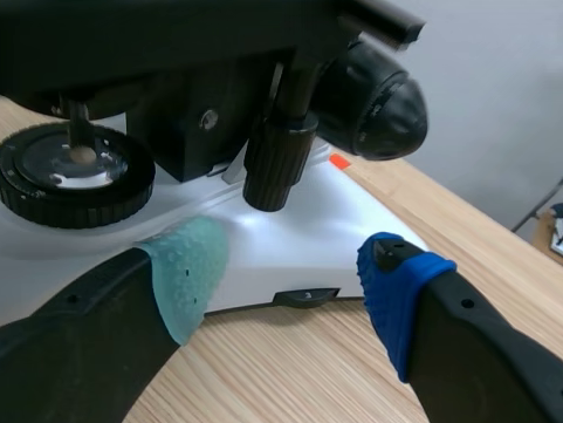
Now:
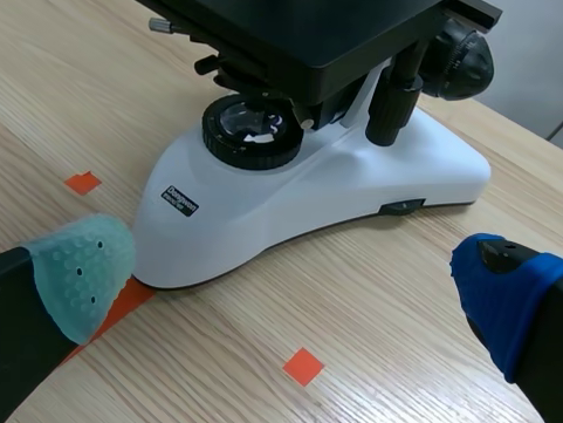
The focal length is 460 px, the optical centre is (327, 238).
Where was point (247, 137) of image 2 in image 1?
[57, 180]
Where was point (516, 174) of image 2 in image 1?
[466, 264]
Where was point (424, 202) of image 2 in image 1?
[338, 292]
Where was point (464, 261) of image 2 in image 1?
on the gripper
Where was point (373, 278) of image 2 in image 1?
[248, 395]
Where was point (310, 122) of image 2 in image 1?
[172, 170]
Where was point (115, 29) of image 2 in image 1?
hidden
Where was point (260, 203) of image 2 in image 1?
[56, 276]
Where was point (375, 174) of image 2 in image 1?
[263, 248]
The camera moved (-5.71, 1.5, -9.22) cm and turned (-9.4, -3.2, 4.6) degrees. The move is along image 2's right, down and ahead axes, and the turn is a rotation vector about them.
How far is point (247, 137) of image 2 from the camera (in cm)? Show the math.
In image 1: (57, 180)
Lens distortion: small
Corrected for the turn = (57, 180) rotated by (9.4, 3.2, -4.6) degrees = (76, 125)
Parallax in x = 76 − 247 = -171 px
Pixels from centre = 76 − 327 = -251 px
Depth = (focal length × move right − pixels from centre × move ahead) ÷ parallax = (460 × (-5.71) − (-251) × (-9.22)) ÷ (-171) = (-2626.6 − 2314.22) ÷ (-171) = -4940.82 ÷ (-171) = 28.9 cm
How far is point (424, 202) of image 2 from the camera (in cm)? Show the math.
In image 1: (338, 292)
Lens distortion: small
Corrected for the turn = (338, 292) rotated by (9.4, 3.2, -4.6) degrees = (365, 214)
Parallax in x = 365 − 424 = -59 px
Pixels from centre = 365 − 327 = 38 px
Depth = (focal length × move right − pixels from centre × move ahead) ÷ parallax = (460 × (-5.71) − 38 × (-9.22)) ÷ (-59) = (-2626.6 − (-350.36)) ÷ (-59) = -2276.24 ÷ (-59) = 38.6 cm
